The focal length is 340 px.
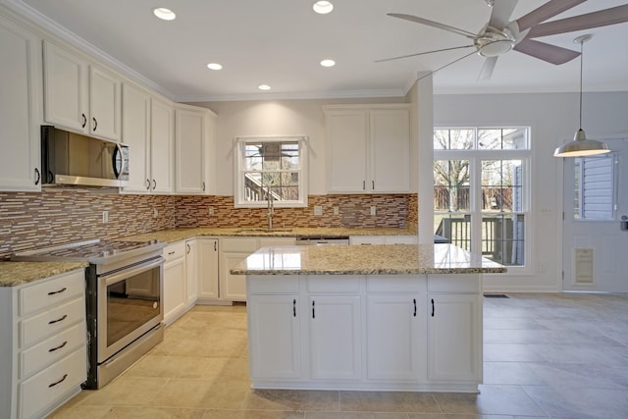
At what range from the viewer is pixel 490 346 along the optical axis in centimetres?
288

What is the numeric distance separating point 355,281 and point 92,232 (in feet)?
8.32

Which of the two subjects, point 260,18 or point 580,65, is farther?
point 580,65

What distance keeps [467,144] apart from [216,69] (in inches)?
131

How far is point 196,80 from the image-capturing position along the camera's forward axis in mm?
3914

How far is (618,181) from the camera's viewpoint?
14.3 ft

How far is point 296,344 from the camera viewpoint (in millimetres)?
2145

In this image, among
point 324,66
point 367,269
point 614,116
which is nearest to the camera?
point 367,269

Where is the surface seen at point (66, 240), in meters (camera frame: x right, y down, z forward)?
(-2.06, 0.26, 2.79)

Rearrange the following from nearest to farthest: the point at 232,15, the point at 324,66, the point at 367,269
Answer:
the point at 367,269 → the point at 232,15 → the point at 324,66

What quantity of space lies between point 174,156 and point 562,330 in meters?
4.53

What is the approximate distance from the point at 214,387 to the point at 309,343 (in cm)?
76

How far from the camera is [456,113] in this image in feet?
14.8

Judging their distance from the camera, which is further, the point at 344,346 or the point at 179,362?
the point at 179,362

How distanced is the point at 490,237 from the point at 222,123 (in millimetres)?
3963

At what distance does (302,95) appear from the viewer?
14.4 ft

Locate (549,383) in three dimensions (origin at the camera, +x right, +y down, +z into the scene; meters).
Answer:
(1.62, 1.19, 2.30)

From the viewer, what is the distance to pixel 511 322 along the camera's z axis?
11.3ft

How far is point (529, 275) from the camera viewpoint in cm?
452

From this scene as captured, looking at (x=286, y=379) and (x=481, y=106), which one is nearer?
(x=286, y=379)

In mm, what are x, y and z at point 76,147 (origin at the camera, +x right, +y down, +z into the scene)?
(-1685, -438, 2375)

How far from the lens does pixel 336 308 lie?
2133 mm

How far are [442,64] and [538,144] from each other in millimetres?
1967
